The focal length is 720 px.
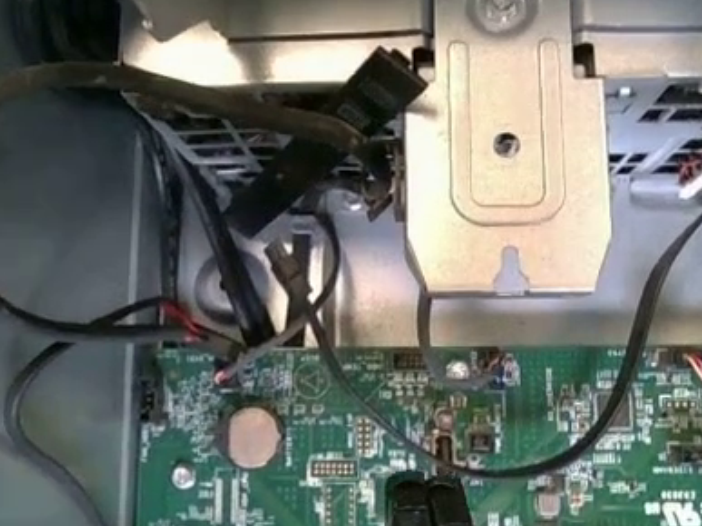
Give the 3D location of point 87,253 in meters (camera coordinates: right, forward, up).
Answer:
(-0.080, 0.220, 0.003)

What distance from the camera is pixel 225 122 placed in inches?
8.33

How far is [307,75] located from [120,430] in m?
0.137

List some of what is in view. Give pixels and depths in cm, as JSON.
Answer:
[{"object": "motherboard", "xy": [604, 450], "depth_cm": 23.7}, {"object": "metal bracket", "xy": [507, 138], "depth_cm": 17.5}]

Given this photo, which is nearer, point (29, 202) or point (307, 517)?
point (29, 202)

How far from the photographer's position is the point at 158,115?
7.73 inches

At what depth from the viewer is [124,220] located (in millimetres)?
247

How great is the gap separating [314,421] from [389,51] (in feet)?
0.421

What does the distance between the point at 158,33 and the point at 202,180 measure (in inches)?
5.05

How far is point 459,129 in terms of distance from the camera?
0.173m

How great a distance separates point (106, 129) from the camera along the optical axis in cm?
23.6

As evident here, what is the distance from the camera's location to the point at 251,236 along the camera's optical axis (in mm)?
276

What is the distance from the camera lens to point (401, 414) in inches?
9.63

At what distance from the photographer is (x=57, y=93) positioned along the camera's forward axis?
7.99 inches

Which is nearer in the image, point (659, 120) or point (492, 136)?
point (492, 136)

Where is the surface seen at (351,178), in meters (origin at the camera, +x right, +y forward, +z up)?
(0.000, 0.256, 0.030)

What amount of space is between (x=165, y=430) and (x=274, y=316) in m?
0.058

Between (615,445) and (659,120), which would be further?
(615,445)
